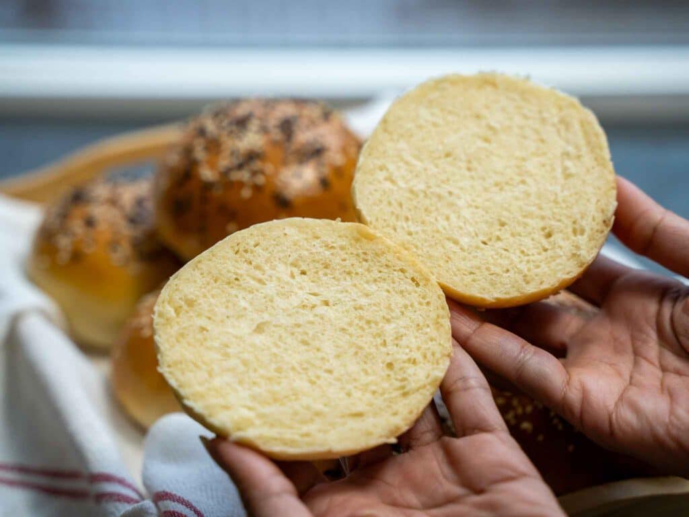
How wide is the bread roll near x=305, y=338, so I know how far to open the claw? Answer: 98 millimeters
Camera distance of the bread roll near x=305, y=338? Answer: 332 millimeters
